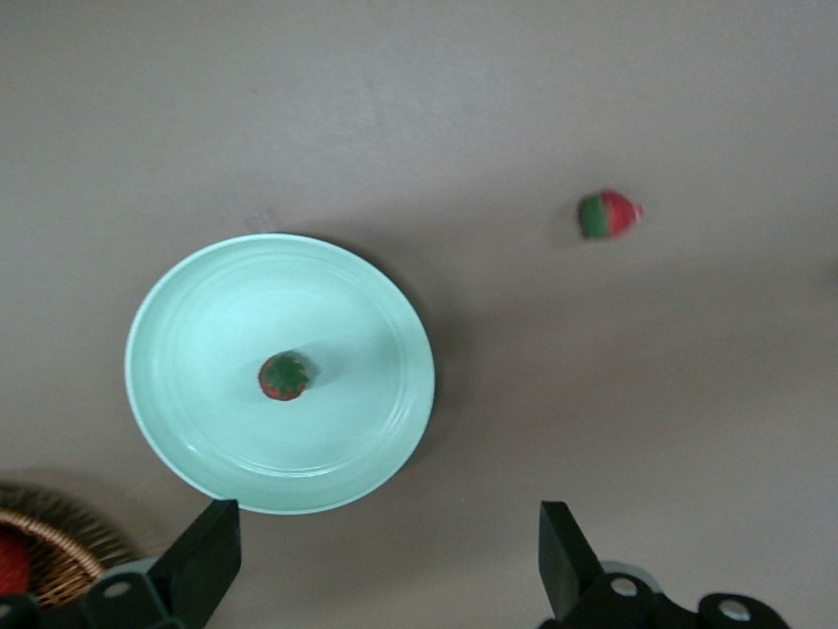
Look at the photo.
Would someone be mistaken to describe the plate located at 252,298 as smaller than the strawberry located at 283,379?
yes
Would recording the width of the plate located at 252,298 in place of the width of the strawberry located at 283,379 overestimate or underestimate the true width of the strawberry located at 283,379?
overestimate
